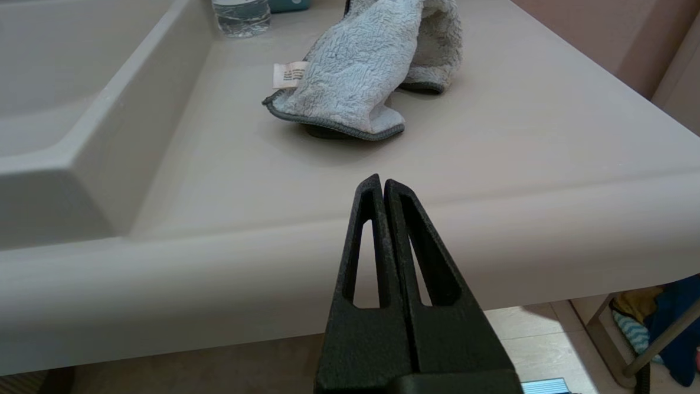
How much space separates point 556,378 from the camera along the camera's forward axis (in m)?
0.892

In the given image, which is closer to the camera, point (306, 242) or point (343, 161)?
point (306, 242)

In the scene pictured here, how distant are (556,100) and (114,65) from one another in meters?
0.483

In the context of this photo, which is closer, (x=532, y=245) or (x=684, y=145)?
(x=532, y=245)

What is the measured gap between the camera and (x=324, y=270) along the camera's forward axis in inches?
8.32

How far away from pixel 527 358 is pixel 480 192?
2.916 ft

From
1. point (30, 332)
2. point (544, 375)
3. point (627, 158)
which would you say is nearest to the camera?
point (30, 332)

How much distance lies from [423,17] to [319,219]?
190 millimetres

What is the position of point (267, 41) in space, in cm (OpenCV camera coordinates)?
(-9.4, -17.7, 43.7)

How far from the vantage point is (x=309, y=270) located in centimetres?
21.1

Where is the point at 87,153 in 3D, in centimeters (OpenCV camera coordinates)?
(-14.2, -2.3, 20.8)

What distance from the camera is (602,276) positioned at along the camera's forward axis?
0.236 metres

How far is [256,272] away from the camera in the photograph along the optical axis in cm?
21.0

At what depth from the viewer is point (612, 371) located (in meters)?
0.881

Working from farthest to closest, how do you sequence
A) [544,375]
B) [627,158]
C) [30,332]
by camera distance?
1. [544,375]
2. [627,158]
3. [30,332]

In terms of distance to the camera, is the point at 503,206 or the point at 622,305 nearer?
the point at 503,206

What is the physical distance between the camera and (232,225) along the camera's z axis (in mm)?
228

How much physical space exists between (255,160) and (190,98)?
125mm

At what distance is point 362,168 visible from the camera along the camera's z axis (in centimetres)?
25.8

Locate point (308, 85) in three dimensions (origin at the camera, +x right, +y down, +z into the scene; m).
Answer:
(-0.028, -0.075, 0.260)

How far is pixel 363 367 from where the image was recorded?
0.224ft

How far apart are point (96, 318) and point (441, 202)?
206mm
